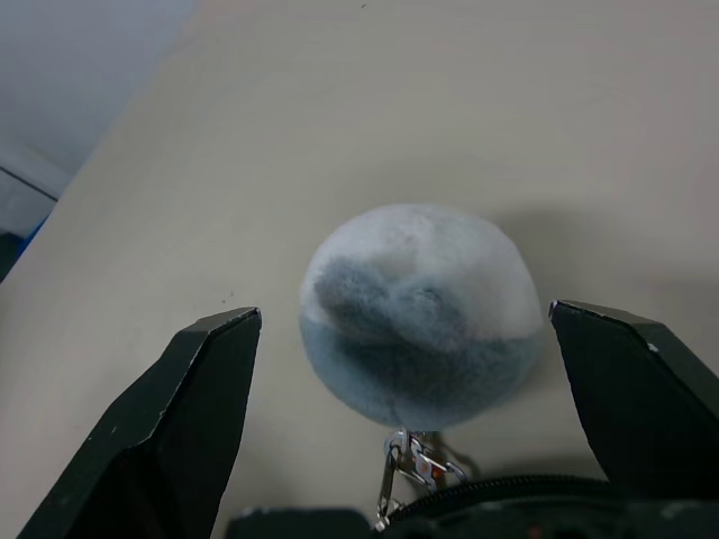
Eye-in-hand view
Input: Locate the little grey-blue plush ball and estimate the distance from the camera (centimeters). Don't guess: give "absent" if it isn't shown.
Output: 417,314, 10 cm
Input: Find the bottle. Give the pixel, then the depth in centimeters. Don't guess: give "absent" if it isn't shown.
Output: absent
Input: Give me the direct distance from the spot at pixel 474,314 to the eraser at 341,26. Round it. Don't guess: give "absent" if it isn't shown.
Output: absent
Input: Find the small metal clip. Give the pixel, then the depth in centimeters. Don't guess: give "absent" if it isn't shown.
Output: 408,463, 14 cm
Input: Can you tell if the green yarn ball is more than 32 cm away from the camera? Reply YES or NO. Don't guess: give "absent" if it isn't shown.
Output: absent
